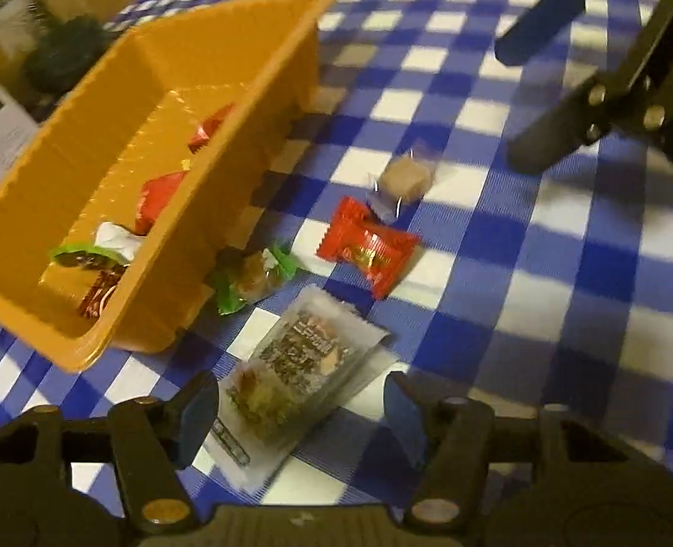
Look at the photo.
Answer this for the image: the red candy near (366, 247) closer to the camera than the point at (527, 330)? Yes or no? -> no
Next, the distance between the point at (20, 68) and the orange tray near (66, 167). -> ~29.0 cm
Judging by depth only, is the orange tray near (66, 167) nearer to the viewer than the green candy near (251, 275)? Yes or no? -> no
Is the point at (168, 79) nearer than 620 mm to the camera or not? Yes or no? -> yes
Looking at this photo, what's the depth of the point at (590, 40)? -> 25.7 cm from the camera.
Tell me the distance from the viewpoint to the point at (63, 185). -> Approximately 31.0 cm.
